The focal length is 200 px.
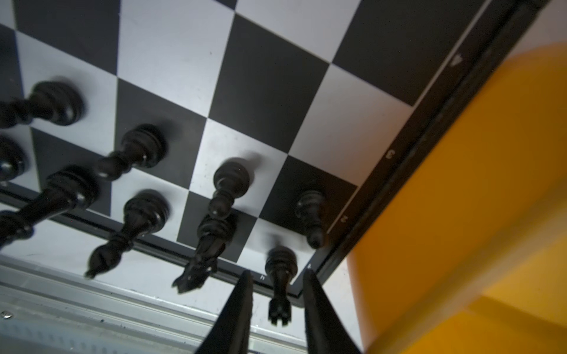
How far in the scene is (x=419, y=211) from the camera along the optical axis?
0.235ft

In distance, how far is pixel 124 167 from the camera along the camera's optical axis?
0.229 ft

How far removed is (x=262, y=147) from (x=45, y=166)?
0.105 m

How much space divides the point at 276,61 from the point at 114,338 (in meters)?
0.282

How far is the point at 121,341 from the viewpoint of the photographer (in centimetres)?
19.8

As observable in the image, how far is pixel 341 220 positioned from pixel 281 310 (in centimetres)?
4.7

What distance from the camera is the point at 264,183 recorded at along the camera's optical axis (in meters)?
0.091

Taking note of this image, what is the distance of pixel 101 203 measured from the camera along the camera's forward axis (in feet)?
0.336

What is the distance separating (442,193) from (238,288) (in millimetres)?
80

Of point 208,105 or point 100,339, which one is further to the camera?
point 100,339

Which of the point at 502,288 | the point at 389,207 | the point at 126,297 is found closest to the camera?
the point at 389,207

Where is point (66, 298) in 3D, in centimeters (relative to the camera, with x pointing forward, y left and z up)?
(17.9, 19.0, -11.1)

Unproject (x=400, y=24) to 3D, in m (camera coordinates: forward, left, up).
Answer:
(0.064, -0.040, 0.044)

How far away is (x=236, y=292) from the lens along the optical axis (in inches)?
3.04

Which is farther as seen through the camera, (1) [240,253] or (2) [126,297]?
(2) [126,297]

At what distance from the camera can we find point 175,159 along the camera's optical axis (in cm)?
8.8

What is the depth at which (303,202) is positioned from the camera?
0.285ft

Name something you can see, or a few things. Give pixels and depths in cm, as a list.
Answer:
- black rook [280,306]: 8.9 cm
